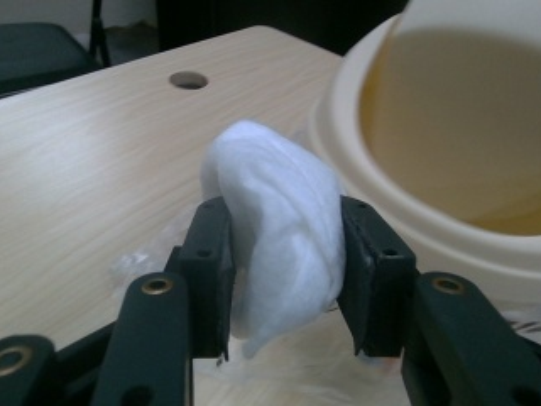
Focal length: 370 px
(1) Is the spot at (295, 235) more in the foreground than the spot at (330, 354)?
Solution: yes
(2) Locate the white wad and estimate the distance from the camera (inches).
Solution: (278, 229), 3.5 in
